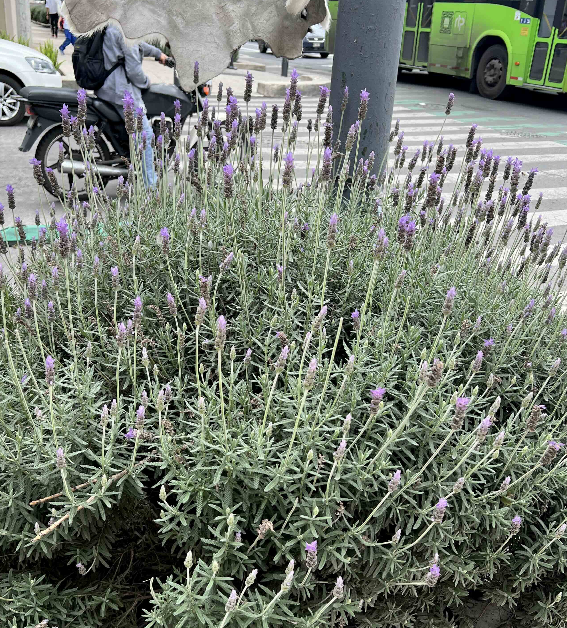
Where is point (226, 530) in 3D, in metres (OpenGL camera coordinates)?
(-0.16, -0.62, -1.99)

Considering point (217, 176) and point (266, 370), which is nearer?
point (266, 370)

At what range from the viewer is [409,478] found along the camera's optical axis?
2.06 m

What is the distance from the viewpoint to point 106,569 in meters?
2.30

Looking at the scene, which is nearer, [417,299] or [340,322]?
[340,322]

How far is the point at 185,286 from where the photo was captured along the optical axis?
2618 millimetres

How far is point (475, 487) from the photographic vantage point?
7.64 feet

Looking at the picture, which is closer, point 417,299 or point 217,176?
point 417,299

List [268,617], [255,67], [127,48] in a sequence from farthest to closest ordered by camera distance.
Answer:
[255,67] > [127,48] > [268,617]

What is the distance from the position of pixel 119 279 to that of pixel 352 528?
1.33 metres

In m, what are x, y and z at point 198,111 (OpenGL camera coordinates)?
(-0.42, 0.99, -3.37)

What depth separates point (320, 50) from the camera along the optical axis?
2921cm

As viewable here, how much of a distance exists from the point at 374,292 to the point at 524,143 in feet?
34.9

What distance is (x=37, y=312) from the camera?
2677mm

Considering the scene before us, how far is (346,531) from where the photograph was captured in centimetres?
207

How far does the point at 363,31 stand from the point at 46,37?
30987 millimetres

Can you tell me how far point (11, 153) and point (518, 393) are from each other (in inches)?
347

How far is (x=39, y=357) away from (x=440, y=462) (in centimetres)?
147

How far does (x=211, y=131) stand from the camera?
11.6 feet

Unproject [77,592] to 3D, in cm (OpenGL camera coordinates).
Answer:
(-61, -83, -205)

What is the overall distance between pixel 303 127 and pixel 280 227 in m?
10.7

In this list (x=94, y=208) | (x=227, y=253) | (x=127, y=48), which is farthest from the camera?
(x=127, y=48)

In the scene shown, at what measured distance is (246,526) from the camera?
6.70 ft
